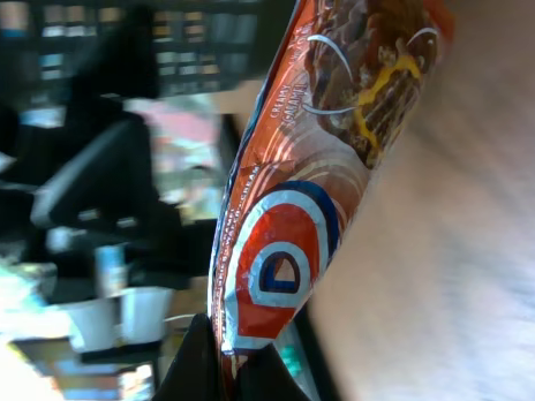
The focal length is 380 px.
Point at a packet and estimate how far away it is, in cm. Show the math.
Location: (362, 45)
Endpoints: (238, 155), (352, 217)
Size in pixels = sqrt((352 - 238)^2 + (217 - 155)^2) = 130 px
Actual size: about 2.7 cm
Depth = focal length * actual size / size in pixels = 380 * 2.7 / 130 = 7.9 cm
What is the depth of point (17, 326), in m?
1.725
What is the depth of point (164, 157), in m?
0.947
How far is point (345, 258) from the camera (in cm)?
28.4
